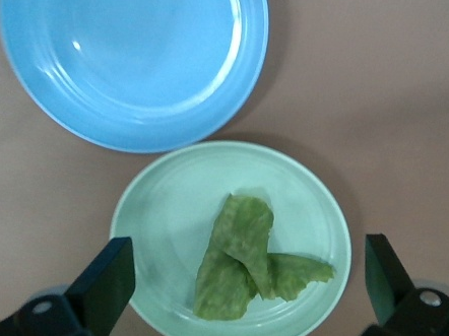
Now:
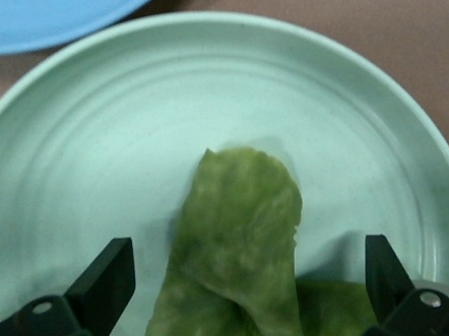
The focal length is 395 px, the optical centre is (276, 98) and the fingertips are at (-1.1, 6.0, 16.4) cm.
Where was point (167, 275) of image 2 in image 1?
[209, 246]
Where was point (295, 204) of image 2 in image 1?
[269, 219]
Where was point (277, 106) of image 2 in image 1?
[264, 173]
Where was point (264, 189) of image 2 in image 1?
[255, 213]
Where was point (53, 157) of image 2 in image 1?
[158, 189]
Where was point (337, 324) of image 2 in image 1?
[286, 274]
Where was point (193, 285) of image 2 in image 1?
[221, 252]
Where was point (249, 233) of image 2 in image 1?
[247, 232]
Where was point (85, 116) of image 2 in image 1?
[174, 172]
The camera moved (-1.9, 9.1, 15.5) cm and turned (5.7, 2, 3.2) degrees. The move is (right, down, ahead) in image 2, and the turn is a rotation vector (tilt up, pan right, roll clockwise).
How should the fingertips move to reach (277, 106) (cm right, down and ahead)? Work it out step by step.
Match in image 1: (264, 173)
Lens distortion: small
With the camera's turn undone = (264, 173) rotated by (-5.7, -2, -3.2) degrees = (255, 216)
Disparity in y = 216 - 106 = 110 px
Pixels from centre = 216 - 98 = 118 px
Depth = (focal length * move down - pixels from centre * move ahead) / disparity = (395 * 9.1 - 118 * 15.5) / 110 = (3594.5 - 1829) / 110 = 1765.5 / 110 = 16.1 cm
Right of the camera = (x - centre x) * depth / focal length = (277 - 276) * 16.1 / 395 = 0.0 cm
Down from the camera = (y - centre y) * depth / focal length = (106 - 98) * 16.1 / 395 = 0.3 cm
From the fingertips = (right, down, depth) - fingertips = (0.0, 0.3, 16.1) - (-1.1, 6.0, 16.4) = (1.1, -5.7, -0.3) cm
Between the fingers? no
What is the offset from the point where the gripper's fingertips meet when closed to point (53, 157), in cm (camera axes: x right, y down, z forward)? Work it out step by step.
Match in image 1: (158, 189)
Lens distortion: small
With the camera's turn undone = (158, 189) rotated by (-5.7, -2, -3.2) degrees = (146, 240)
Disparity in x = 146 - 53 = 93 px
Pixels from centre = 146 - 276 = -130 px
Depth = (focal length * move right - pixels from centre * move ahead) / disparity = (395 * (-1.9) - (-130) * 15.5) / 93 = (-750.5 - (-2015)) / 93 = 1264.5 / 93 = 13.6 cm
Right of the camera = (x - centre x) * depth / focal length = (53 - 276) * 13.6 / 395 = -7.7 cm
Down from the camera = (y - centre y) * depth / focal length = (157 - 98) * 13.6 / 395 = 2.0 cm
From the fingertips = (right, down, depth) - fingertips = (-7.7, 2.0, 13.6) - (-1.1, 6.0, 16.4) = (-6.6, -4.0, -2.8) cm
Between the fingers? no
